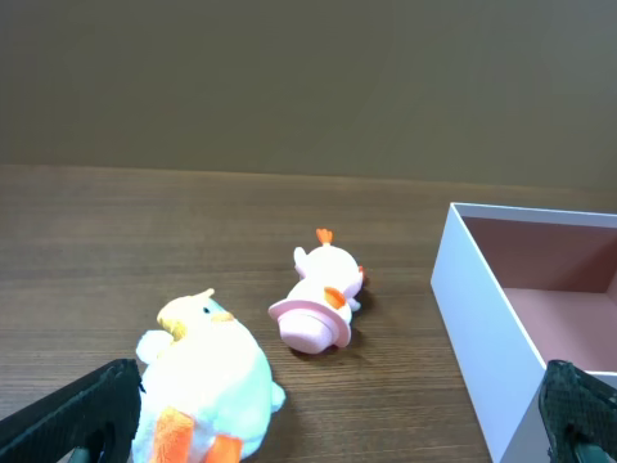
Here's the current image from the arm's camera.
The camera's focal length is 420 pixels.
If I'm the end effector, what's the offset to the plush at pixel (211,396) from my fingertips?
1: 7 cm left, 9 cm down, 8 cm forward
2: 7 cm right, 9 cm down, 8 cm forward
3: 7 cm right, 9 cm up, 8 cm forward
4: 7 cm left, 9 cm up, 8 cm forward
-> 1
